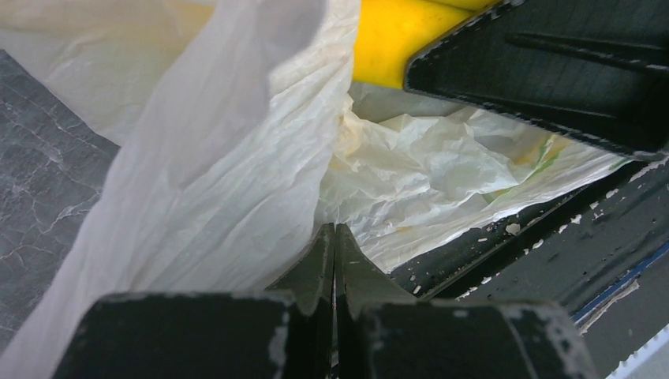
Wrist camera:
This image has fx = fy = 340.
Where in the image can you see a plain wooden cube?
Plain wooden cube not visible
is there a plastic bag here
Yes
